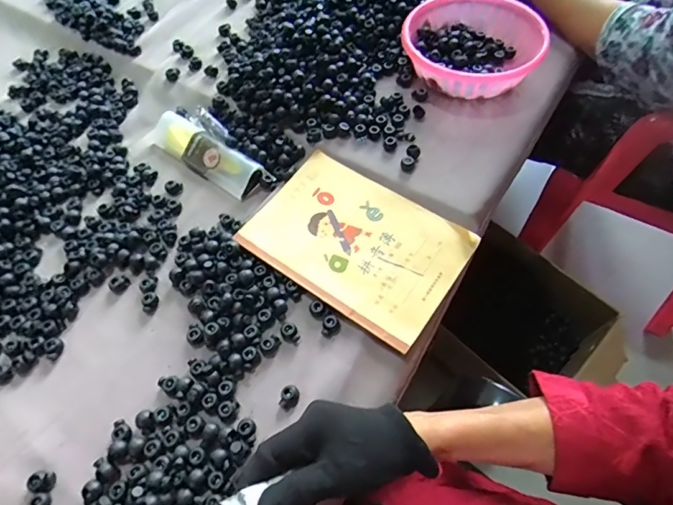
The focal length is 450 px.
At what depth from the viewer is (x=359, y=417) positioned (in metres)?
0.334

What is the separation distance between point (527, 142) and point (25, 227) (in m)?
0.587

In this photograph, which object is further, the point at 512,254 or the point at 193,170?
the point at 512,254

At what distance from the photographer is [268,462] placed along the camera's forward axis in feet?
1.015

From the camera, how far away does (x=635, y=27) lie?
1.699 feet

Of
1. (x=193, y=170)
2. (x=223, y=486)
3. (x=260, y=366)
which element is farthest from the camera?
(x=193, y=170)

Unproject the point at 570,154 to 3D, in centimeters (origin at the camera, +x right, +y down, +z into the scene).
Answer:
(36.6, -15.4, 69.8)

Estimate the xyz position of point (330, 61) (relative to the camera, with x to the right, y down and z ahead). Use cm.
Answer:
(-0.7, -23.8, 55.5)

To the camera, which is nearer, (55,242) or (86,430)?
(86,430)

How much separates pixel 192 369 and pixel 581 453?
1.063ft

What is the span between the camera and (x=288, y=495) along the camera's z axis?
11.50 inches

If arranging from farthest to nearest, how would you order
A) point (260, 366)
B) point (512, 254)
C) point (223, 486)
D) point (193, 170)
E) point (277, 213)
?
1. point (512, 254)
2. point (193, 170)
3. point (277, 213)
4. point (260, 366)
5. point (223, 486)

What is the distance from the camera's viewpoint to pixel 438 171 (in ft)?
1.614

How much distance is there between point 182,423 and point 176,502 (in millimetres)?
61

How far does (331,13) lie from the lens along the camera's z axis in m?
0.602

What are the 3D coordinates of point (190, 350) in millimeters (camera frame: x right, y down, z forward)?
(-136, 91, 420)

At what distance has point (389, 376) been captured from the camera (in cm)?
40.4

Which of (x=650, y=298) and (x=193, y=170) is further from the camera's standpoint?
(x=650, y=298)

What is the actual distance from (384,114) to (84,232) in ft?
1.191

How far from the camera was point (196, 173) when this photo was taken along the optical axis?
53.2cm

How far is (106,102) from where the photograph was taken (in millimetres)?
594

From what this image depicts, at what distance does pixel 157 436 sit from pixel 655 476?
38.2 centimetres

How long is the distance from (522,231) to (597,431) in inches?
22.41
